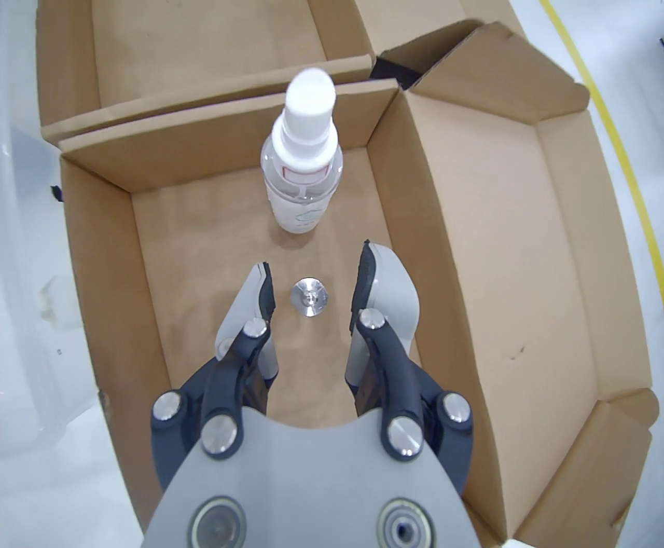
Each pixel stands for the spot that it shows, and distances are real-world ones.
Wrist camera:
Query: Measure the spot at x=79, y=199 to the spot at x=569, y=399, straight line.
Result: Around 16.3 inches, point to point.
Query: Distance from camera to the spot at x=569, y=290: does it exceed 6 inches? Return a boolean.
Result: True
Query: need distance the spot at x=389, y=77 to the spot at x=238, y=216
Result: That's roughly 6.0 inches.
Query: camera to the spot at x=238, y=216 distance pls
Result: That's 8.2 inches.
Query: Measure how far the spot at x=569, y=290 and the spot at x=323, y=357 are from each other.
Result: I'd say 10.2 inches.
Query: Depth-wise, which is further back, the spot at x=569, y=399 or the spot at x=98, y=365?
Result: the spot at x=569, y=399
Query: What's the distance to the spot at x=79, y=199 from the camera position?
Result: 5.7 inches or so.
